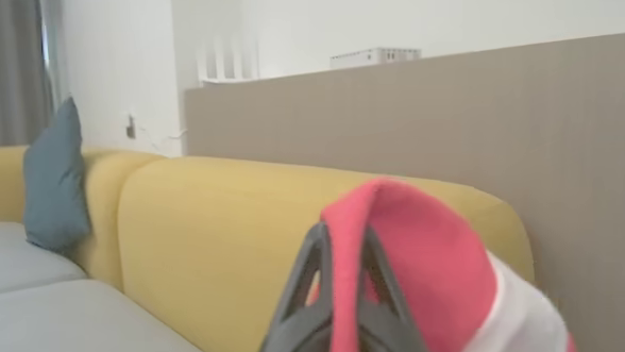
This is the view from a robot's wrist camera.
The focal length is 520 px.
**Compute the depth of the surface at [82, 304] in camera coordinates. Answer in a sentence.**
Seen from the camera, the surface at [82, 304] lies at a depth of 125.0 centimeters.

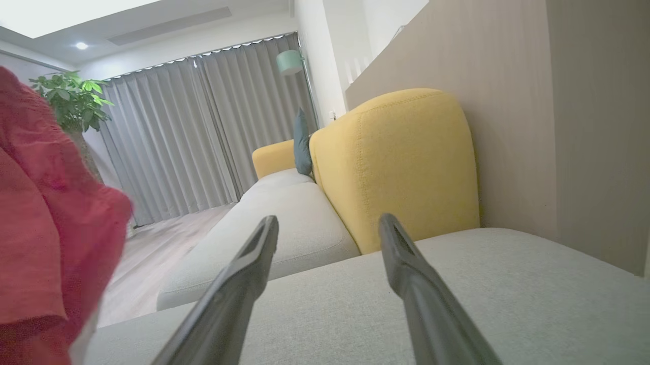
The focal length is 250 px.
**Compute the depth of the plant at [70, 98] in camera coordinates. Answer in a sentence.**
Seen from the camera, the plant at [70, 98] lies at a depth of 247.0 centimeters.

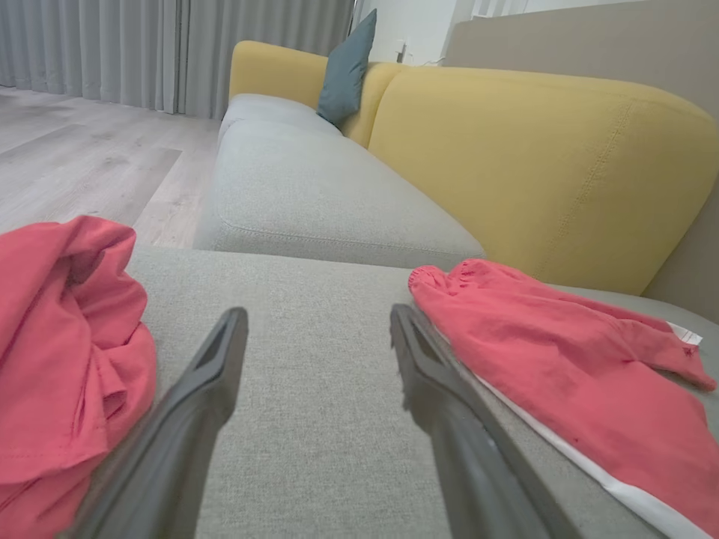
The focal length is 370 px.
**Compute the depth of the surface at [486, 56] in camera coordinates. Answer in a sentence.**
Seen from the camera, the surface at [486, 56] lies at a depth of 145.7 centimeters.

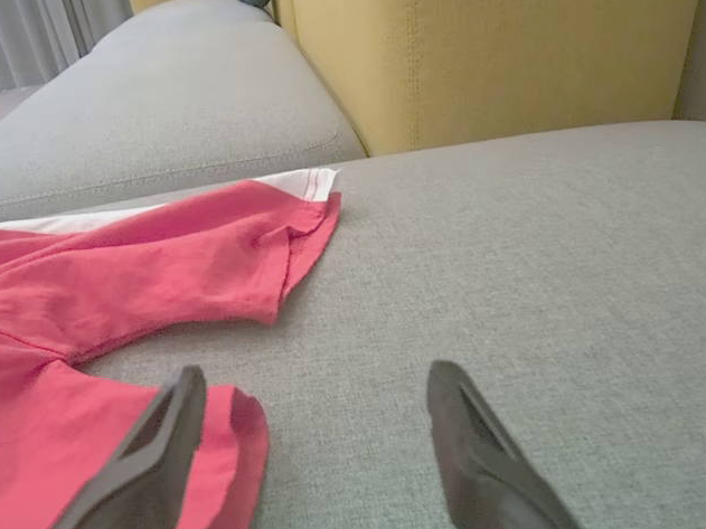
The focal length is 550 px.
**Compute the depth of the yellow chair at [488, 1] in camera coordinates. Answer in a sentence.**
Seen from the camera, the yellow chair at [488, 1] lies at a depth of 53.0 centimeters.

